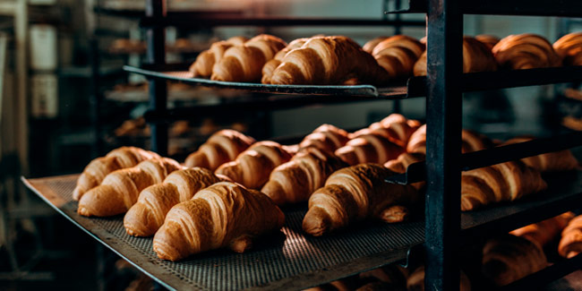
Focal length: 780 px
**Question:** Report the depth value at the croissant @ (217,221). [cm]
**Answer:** Somewhere near 90.4 cm.

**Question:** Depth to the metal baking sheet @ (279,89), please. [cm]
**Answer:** The metal baking sheet @ (279,89) sits about 92.8 cm away.

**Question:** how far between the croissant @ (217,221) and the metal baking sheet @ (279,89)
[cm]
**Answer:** I'd say 17.1 cm.

